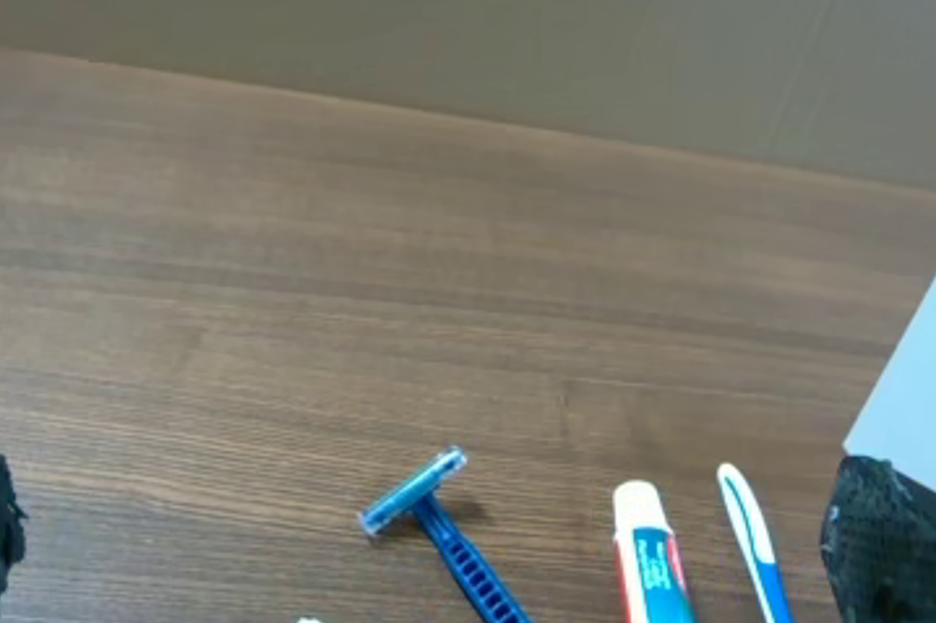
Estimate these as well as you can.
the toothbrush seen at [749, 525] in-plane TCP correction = right by 120 mm and down by 173 mm
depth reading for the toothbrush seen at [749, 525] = 311 mm
